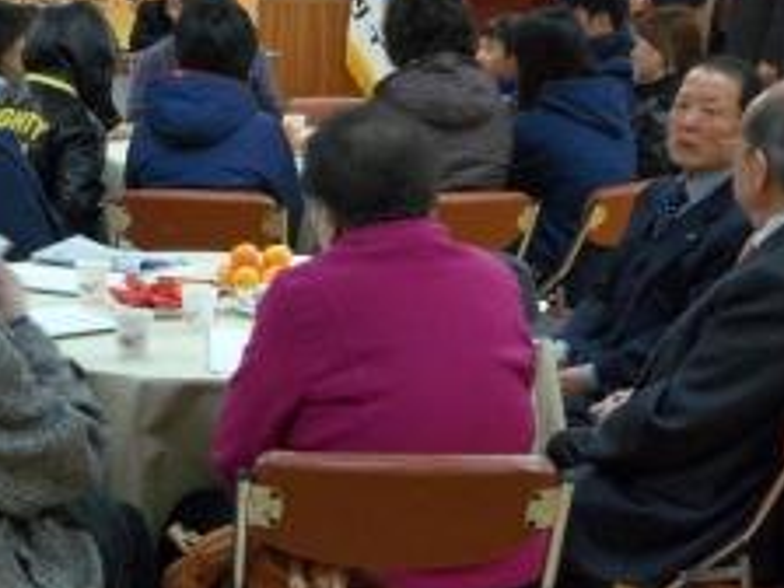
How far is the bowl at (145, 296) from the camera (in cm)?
422.0
